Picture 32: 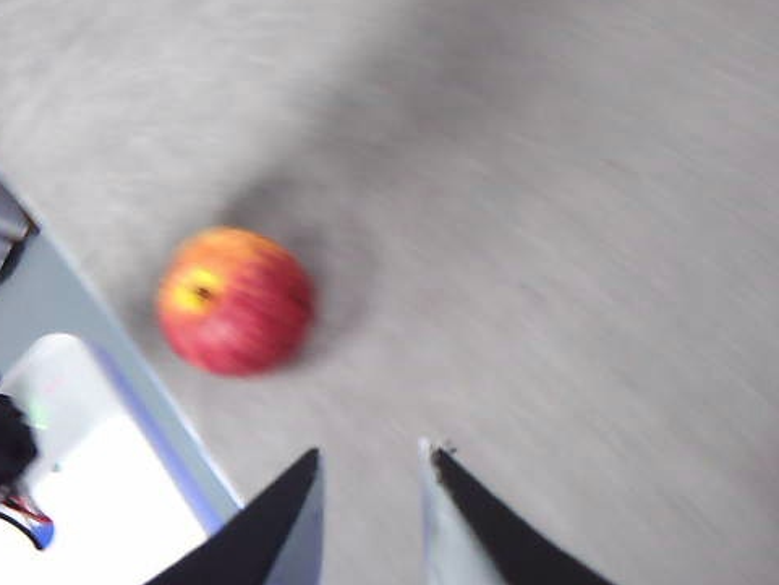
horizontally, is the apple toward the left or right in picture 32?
left
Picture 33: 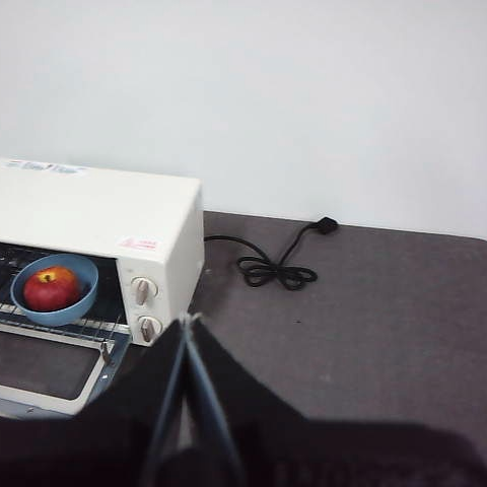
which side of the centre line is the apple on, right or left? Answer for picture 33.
left
